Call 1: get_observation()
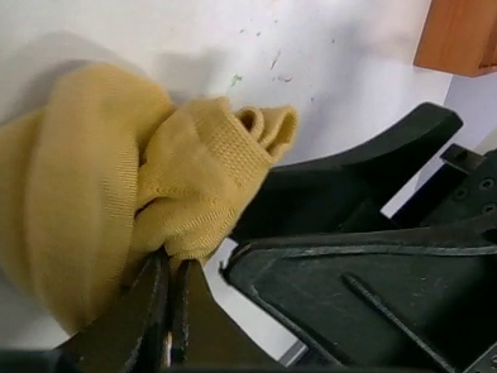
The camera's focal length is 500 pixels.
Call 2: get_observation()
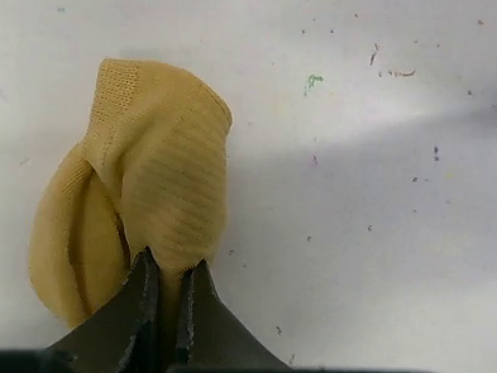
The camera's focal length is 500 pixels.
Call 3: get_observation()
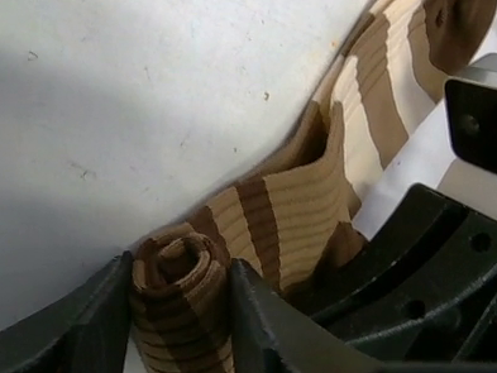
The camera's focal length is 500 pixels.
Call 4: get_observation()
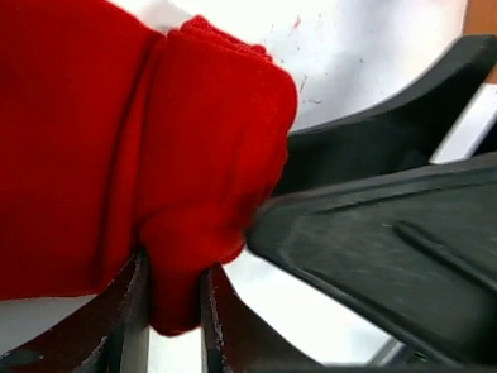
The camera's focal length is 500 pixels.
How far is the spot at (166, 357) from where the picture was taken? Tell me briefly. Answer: About 2.9in from the camera.
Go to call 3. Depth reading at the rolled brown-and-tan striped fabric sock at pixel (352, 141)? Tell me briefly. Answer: Approximately 9.1in.
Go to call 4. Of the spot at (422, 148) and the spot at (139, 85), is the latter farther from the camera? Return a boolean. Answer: false
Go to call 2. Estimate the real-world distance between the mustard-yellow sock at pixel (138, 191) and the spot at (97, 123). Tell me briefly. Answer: roughly 0.9in
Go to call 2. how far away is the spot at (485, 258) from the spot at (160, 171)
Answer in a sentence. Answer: It comes to 6.9in.
